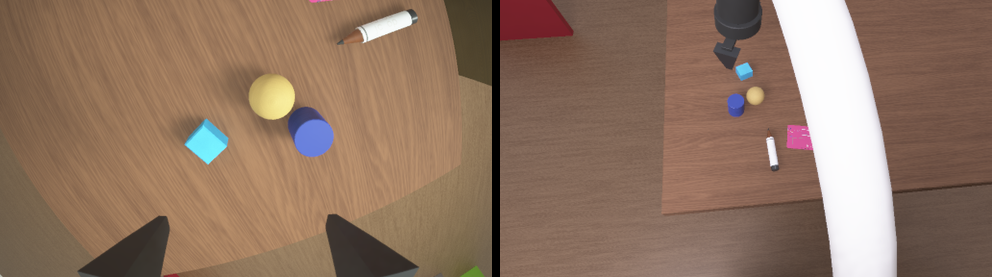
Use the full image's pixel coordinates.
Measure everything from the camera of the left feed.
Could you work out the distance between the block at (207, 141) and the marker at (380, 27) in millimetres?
193 mm
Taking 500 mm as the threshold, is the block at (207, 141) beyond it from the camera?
no
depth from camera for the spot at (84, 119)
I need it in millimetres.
240 mm
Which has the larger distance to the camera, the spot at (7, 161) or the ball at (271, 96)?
the spot at (7, 161)
